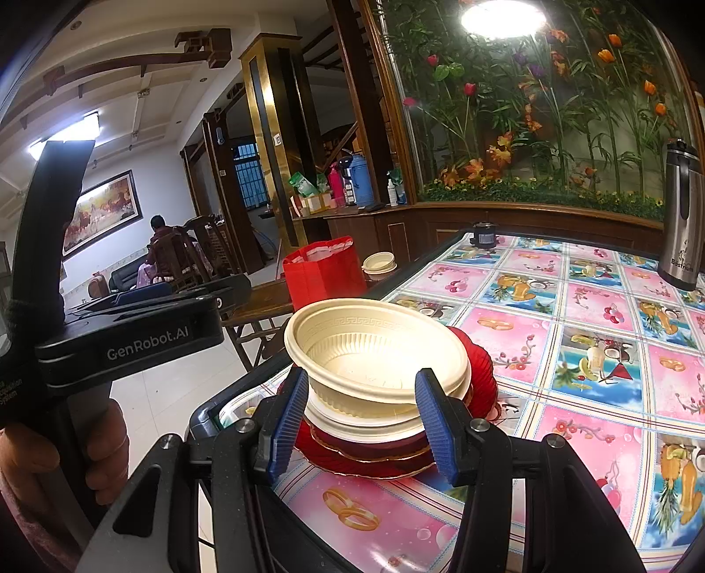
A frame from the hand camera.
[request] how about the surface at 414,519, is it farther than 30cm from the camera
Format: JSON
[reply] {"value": false}
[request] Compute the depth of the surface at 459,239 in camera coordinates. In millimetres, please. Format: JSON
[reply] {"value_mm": 711}
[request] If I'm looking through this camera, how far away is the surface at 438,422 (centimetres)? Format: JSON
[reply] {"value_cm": 8.4}
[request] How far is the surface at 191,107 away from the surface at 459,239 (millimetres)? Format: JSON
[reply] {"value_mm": 4471}
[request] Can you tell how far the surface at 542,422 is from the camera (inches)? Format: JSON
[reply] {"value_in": 7.6}
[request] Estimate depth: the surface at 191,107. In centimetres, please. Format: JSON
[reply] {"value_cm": 272.5}
